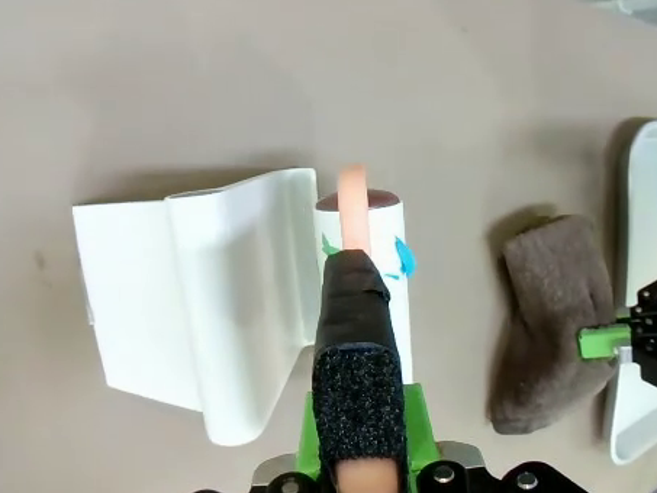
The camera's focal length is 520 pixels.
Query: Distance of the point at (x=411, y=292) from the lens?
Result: Approx. 0.35 m
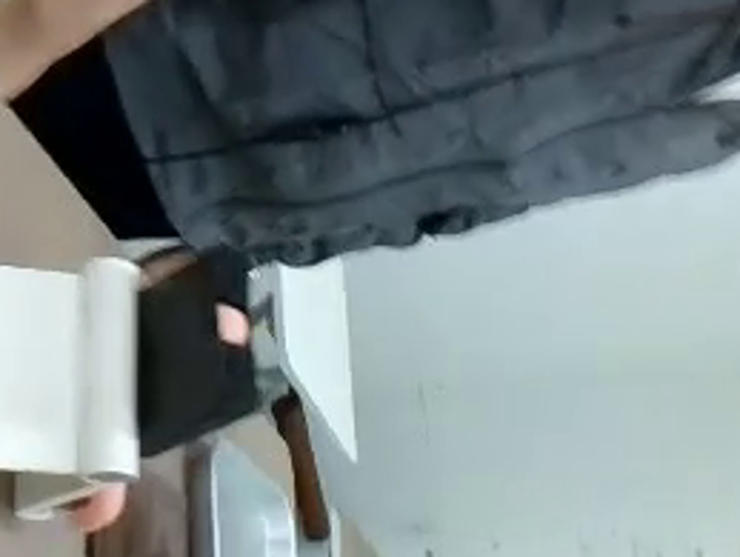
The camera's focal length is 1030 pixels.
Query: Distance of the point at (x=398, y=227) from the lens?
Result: Approx. 0.92 m
